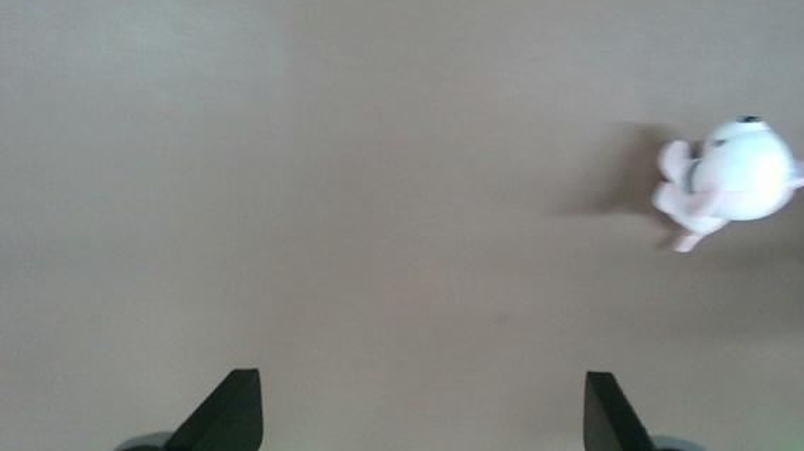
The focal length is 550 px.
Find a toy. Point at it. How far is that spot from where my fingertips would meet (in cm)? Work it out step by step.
Where the fingertips would meet: at (423, 404), depth ≈ 16.4 cm
Toy: at (746, 176), depth ≈ 56.7 cm
Forward = object depth - fingertip depth = 56.7 - 16.4 = 40.3 cm
Right of the fingertips ≈ 31.1 cm
Down from the fingertips ≈ -8.4 cm
Straight-line distance = √(forward² + right² + down²) = √(40.3² + 31.1² + (-8.4)²) = 51.6 cm
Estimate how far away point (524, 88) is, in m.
0.681
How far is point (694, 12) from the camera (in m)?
0.695
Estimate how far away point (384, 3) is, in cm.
63.9
